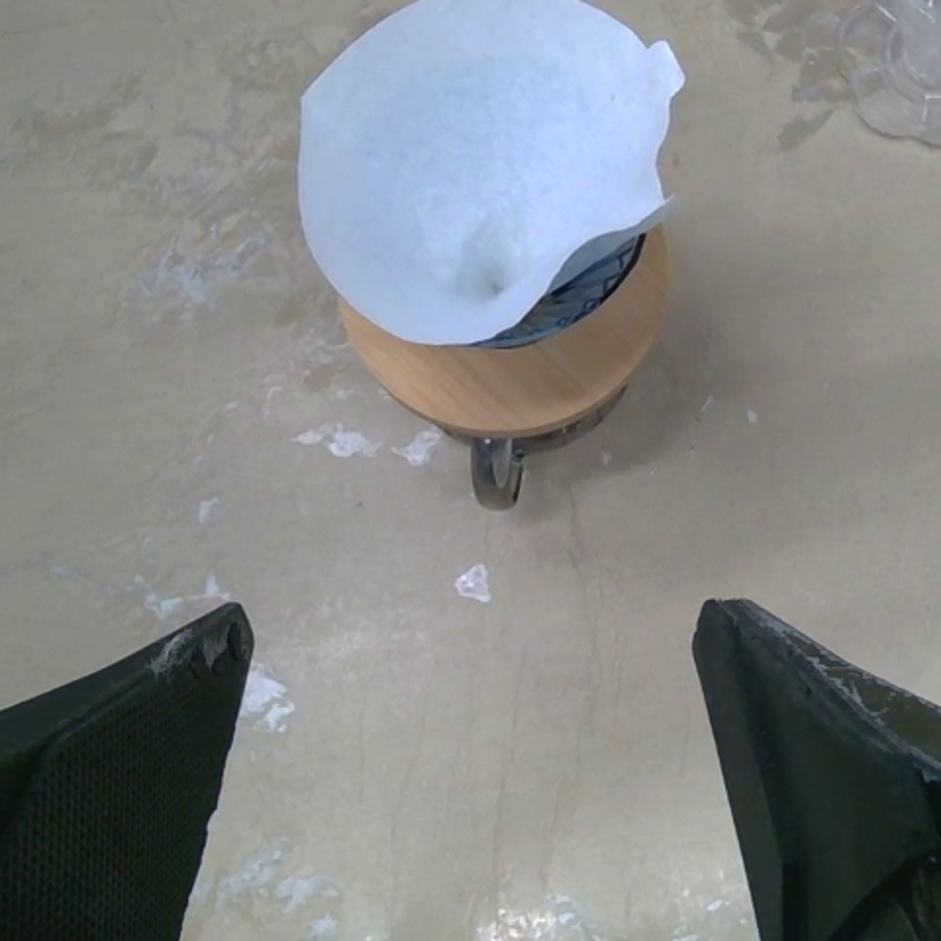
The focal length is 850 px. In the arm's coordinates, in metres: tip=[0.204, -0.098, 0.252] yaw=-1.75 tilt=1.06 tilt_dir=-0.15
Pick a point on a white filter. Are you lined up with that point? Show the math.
White filter: at (489, 108)
Where the gripper would land if it went straight down: (540, 652)
Gap right in the image ≈ -0.012 m
Gap up in the image ≈ 0.165 m
Image right, in the arm's axes = (cos(yaw), sin(yaw)) = (cos(-1.75), sin(-1.75)) = (-0.178, -0.984)
Image up, in the arm's axes = (-sin(yaw), cos(yaw)) = (0.984, -0.178)
Move = gap right × image right + gap up × image up = -0.012 × (-0.178, -0.984) + 0.165 × (0.984, -0.178) = (0.164, -0.018) m
Target = tip + move = (0.204, -0.098) + (0.164, -0.018) = (0.368, -0.116) m
Length of the move = √(0.164² + (-0.018)²) = 0.165 m
Lined up (within 0.02 m)? 0.165 ≥ 0.02, so no
